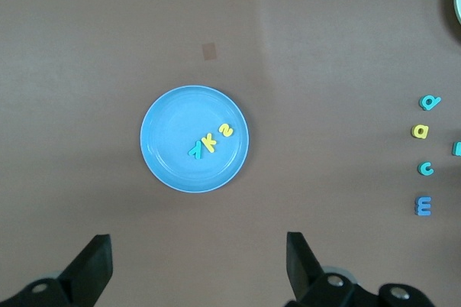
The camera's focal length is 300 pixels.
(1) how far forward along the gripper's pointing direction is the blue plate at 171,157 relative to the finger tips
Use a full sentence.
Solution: Projected onto the approach axis, the distance from the fingertips to the blue plate at 171,157 comes to 0.392 meters.
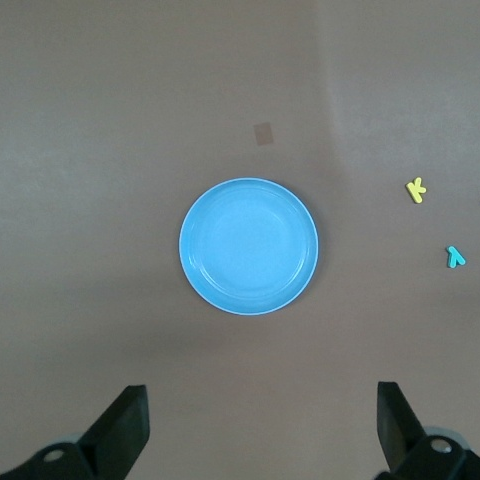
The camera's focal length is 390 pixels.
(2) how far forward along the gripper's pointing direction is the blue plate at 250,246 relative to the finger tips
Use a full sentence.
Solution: Projected onto the approach axis, the distance from the fingertips to the blue plate at 250,246 comes to 0.409 meters.
